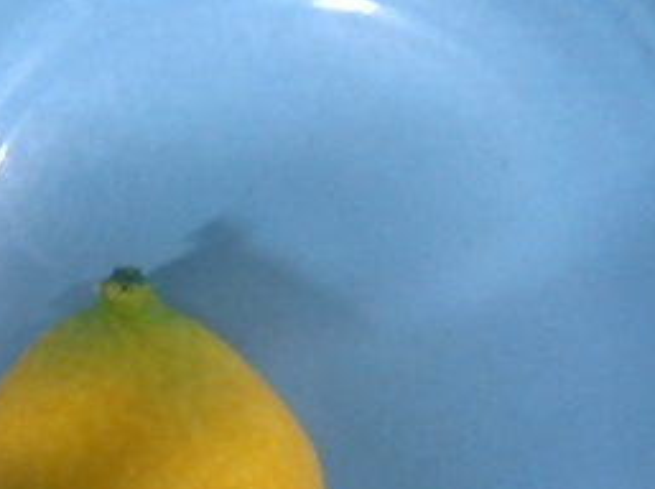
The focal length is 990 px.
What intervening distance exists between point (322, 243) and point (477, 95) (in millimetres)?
34

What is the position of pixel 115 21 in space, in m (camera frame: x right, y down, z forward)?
(-0.034, -0.036, 0.153)

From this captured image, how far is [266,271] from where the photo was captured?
163 millimetres

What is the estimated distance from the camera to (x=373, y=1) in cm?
15.6

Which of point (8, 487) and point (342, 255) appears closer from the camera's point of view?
point (8, 487)

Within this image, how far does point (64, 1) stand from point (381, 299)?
0.07 meters

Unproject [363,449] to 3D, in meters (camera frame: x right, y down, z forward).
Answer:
(0.006, 0.035, 0.171)

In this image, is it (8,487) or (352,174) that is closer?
(8,487)

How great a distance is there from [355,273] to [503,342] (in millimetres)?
27

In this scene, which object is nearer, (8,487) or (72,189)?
(8,487)

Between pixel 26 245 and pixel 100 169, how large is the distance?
0.02 metres

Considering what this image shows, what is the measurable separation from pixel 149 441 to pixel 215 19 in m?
0.07

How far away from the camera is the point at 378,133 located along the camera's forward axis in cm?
15.9

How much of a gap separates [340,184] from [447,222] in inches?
0.71

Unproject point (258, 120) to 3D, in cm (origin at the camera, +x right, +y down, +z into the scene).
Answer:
(-1.1, -2.0, 15.8)

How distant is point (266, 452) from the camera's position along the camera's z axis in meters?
0.13

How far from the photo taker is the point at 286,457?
135mm

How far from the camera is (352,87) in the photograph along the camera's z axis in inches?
6.19

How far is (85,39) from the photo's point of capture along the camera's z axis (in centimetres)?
15.4

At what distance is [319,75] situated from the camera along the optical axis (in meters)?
0.16

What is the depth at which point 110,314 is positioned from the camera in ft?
0.45
